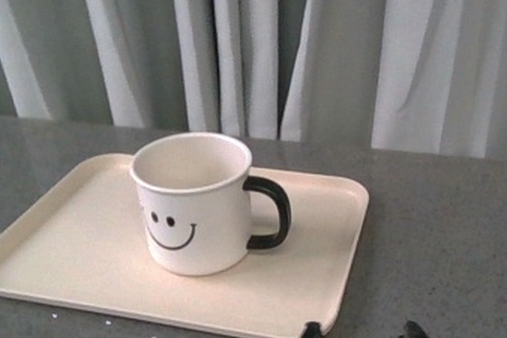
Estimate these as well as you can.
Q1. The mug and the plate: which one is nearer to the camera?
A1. mug

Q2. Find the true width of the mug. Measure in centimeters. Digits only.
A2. 10.8

